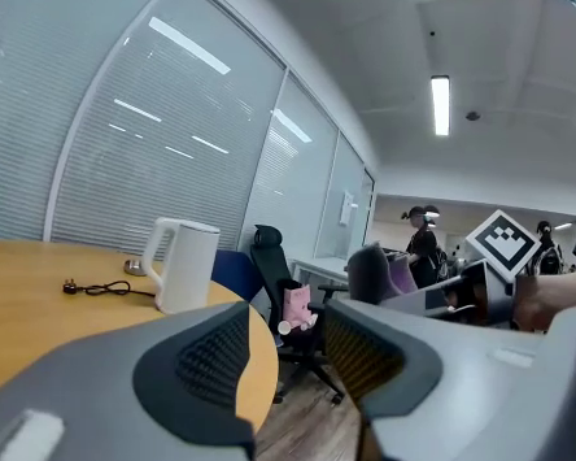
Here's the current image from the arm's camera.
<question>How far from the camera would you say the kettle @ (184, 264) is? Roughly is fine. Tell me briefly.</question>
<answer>Approximately 0.5 m.</answer>
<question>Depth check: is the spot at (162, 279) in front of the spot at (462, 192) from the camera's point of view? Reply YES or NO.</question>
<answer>YES</answer>
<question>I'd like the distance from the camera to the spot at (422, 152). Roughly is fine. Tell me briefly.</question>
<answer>Approximately 3.6 m.</answer>
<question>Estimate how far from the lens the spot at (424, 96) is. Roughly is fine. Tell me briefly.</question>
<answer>2.4 m, roughly.</answer>
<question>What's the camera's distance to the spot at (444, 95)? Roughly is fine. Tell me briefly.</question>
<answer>The depth is 1.6 m.</answer>
